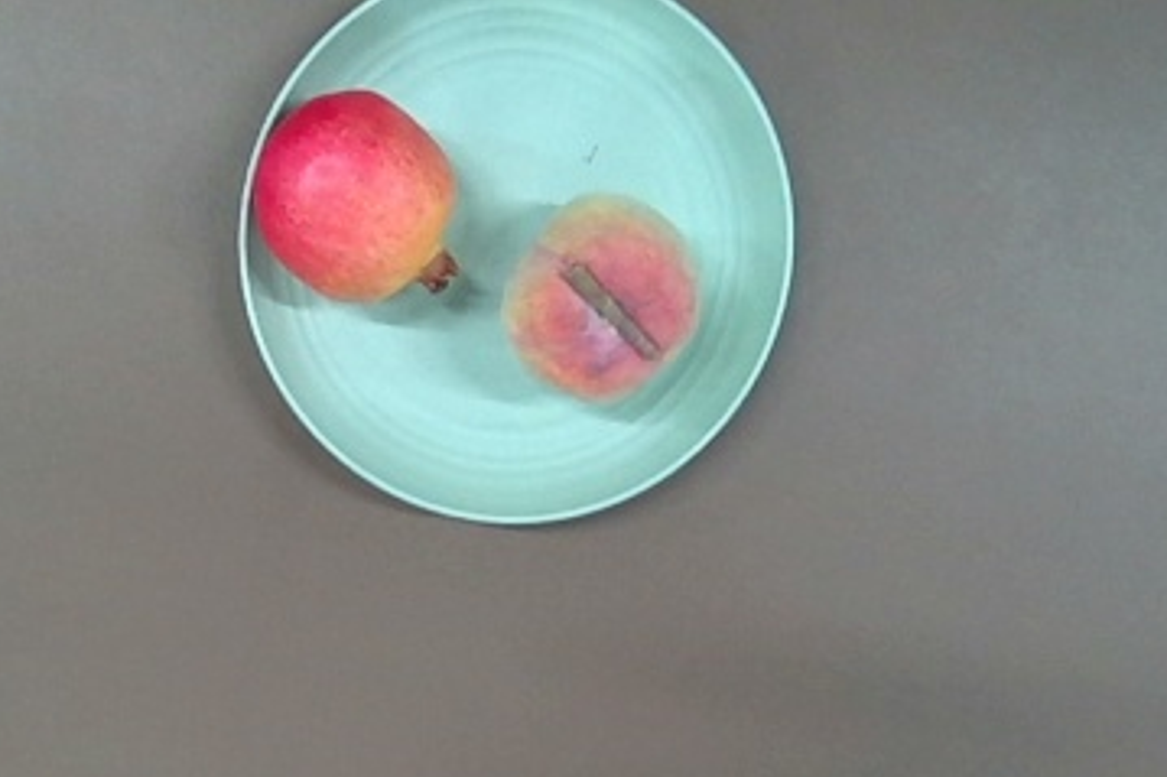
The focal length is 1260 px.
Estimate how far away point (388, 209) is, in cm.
46.3
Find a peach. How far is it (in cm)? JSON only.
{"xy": [599, 307], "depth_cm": 47.3}
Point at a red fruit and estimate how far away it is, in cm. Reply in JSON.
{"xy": [355, 193], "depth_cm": 45.9}
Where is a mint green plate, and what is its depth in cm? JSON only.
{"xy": [563, 82], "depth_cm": 51.6}
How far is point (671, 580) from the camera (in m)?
0.567
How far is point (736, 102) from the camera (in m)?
0.507
